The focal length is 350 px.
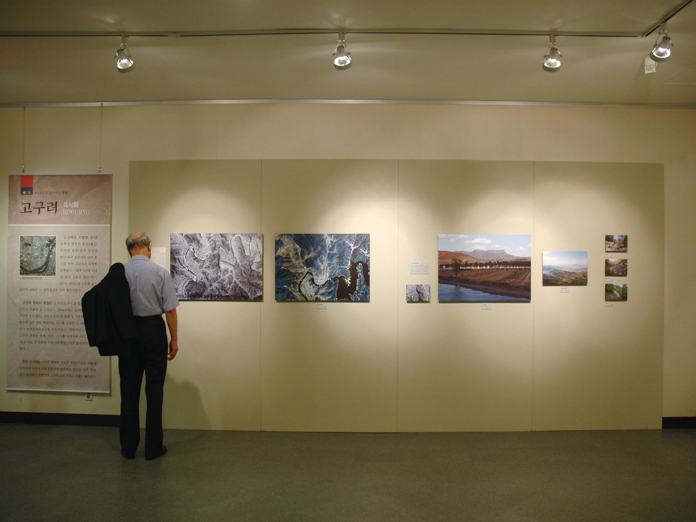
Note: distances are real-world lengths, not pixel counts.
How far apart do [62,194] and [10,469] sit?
264 cm

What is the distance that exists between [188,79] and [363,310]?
2.84 m

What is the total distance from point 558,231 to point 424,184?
4.97ft

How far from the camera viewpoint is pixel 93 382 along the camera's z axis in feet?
12.5

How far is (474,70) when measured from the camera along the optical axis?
3.18 metres

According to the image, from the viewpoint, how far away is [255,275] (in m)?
3.67

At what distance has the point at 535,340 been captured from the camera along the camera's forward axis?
3.65m

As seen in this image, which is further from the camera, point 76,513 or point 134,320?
point 134,320

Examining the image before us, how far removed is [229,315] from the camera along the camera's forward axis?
3.68m

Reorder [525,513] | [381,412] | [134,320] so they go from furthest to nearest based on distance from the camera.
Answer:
[381,412], [134,320], [525,513]

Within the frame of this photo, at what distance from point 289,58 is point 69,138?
272cm

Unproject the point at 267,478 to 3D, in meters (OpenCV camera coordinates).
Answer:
(-0.64, 1.73, 2.80)

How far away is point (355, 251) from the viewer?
363 cm

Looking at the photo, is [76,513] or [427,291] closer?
[76,513]

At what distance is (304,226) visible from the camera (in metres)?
3.67

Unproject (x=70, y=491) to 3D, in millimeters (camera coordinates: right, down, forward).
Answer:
(-2085, 1731, 2665)

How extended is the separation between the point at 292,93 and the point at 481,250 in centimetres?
253

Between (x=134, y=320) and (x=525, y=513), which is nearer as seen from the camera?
(x=525, y=513)

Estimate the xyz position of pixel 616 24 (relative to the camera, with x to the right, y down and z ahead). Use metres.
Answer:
(1.99, -1.75, 2.58)

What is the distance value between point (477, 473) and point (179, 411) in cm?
294

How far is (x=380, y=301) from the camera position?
11.9ft

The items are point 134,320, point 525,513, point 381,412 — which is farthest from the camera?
point 381,412

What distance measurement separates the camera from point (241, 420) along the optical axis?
3661mm
